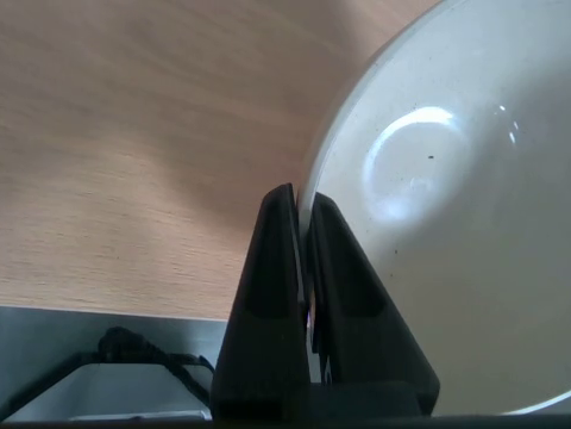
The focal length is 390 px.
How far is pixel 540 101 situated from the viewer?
0.488 ft

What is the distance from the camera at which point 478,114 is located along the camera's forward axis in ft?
0.504

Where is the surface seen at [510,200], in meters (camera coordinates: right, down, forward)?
(0.095, -0.006, 0.167)

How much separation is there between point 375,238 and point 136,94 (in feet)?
0.339

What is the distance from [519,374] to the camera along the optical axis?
14.7 centimetres

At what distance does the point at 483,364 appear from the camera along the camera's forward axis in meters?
0.150

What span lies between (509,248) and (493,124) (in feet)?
0.174

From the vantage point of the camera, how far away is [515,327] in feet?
0.516

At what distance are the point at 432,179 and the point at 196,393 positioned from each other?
27.85 inches

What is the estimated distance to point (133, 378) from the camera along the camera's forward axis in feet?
2.209

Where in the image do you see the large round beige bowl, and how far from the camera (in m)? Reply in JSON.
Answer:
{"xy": [485, 203], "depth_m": 0.168}

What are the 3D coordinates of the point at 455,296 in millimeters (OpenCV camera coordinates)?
(71, 34, 163)

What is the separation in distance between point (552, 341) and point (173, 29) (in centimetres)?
18.3

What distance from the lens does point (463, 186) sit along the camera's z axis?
0.166 meters

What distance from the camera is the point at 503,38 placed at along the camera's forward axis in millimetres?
128
